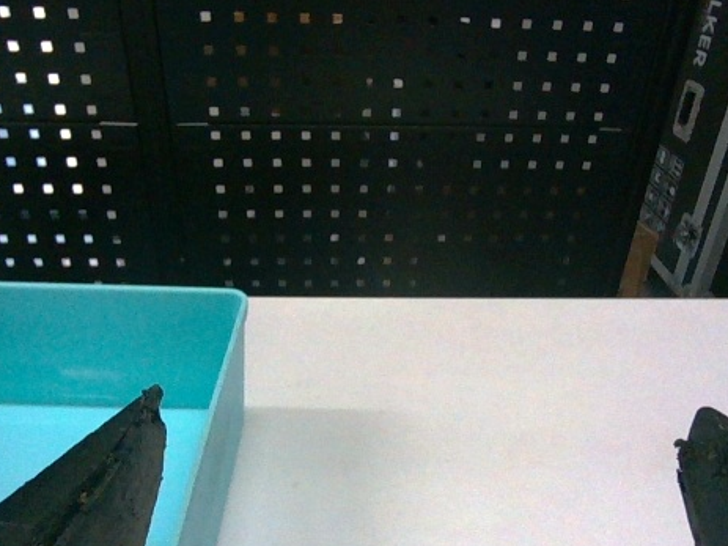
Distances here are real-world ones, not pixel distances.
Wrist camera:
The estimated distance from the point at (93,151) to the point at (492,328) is 539 millimetres.
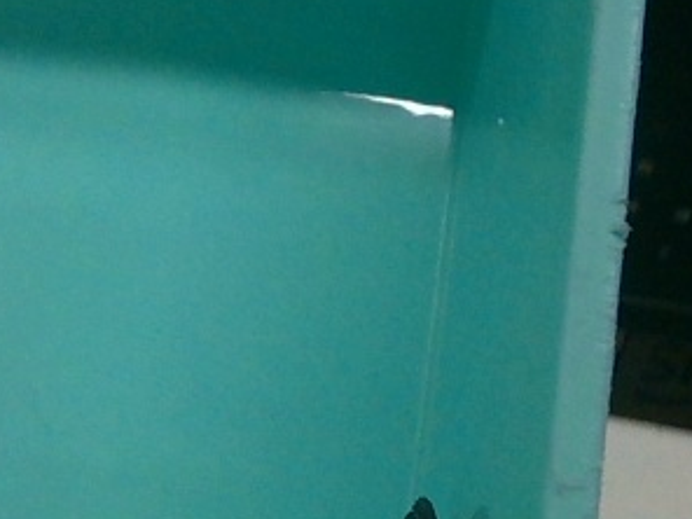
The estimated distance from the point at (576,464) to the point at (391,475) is 93 millimetres.
